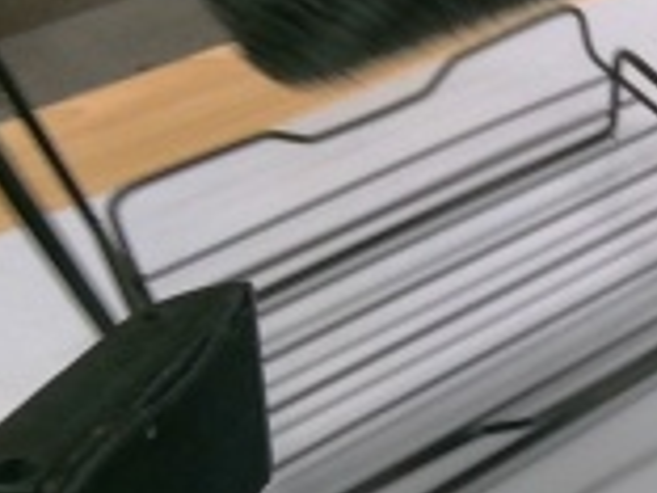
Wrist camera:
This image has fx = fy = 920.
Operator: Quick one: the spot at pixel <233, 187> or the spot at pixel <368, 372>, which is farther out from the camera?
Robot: Checking the spot at pixel <368, 372> against the spot at pixel <233, 187>, the farther from the camera turns out to be the spot at pixel <233, 187>.
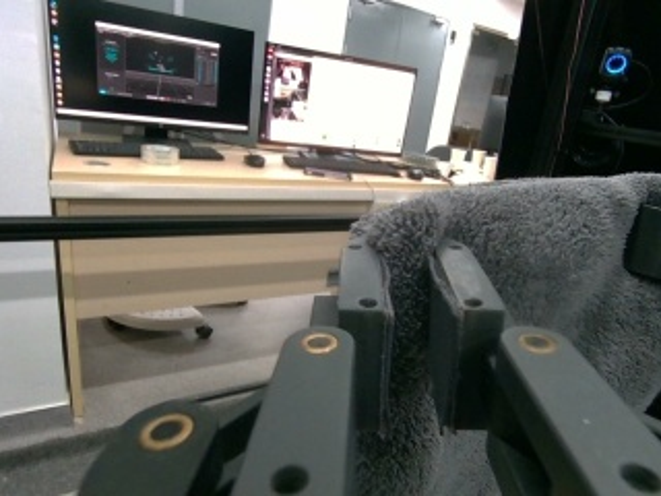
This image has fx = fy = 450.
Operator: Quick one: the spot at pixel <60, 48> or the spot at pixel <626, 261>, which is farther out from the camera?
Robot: Checking the spot at pixel <626, 261> against the spot at pixel <60, 48>, the farther from the camera turns out to be the spot at pixel <60, 48>.
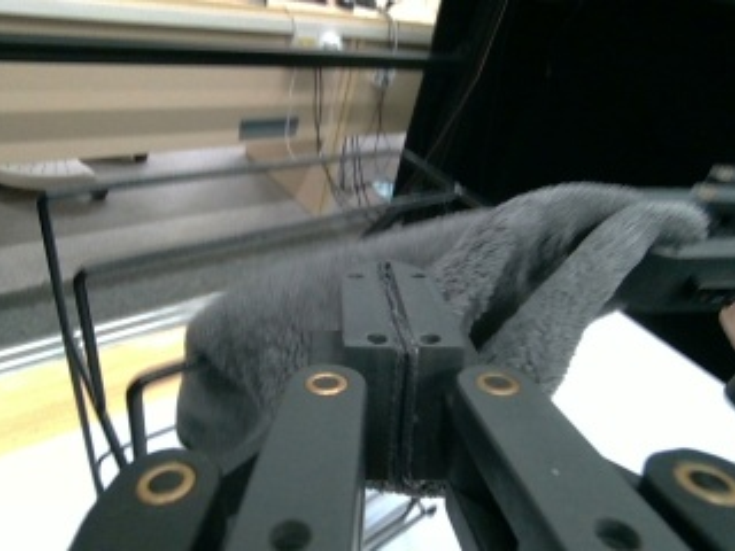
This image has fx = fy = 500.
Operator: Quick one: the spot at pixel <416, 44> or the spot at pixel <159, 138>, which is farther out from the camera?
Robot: Checking the spot at pixel <159, 138> against the spot at pixel <416, 44>, the farther from the camera turns out to be the spot at pixel <416, 44>.
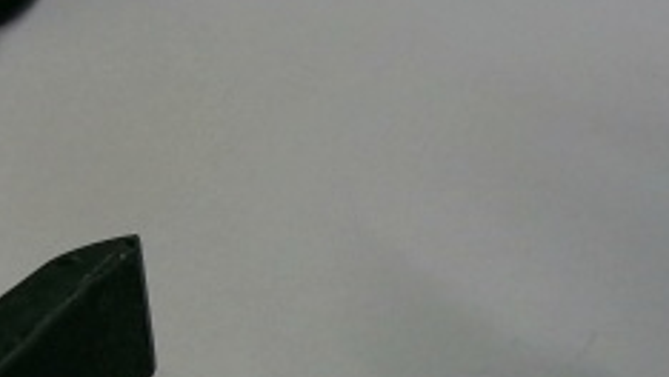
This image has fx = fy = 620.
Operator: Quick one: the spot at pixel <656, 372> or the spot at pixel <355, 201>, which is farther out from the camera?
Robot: Checking the spot at pixel <355, 201> against the spot at pixel <656, 372>, the farther from the camera turns out to be the spot at pixel <355, 201>.
